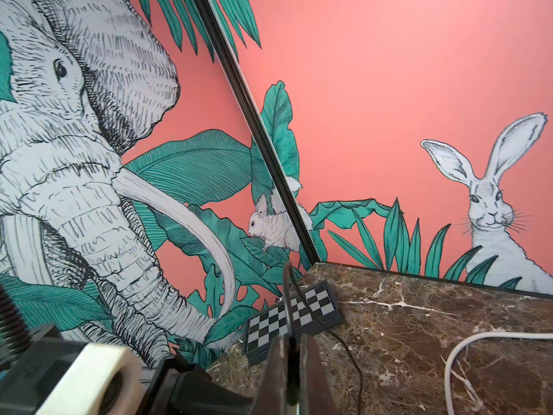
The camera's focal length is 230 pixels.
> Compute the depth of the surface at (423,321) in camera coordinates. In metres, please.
0.422 m.
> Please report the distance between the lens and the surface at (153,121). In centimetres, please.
62.0 cm.
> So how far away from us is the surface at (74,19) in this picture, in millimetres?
549 mm.
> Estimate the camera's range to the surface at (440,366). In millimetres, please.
344 mm.
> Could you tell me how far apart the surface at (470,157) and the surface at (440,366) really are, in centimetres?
32.9 cm.
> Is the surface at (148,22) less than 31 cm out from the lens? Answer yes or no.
No.
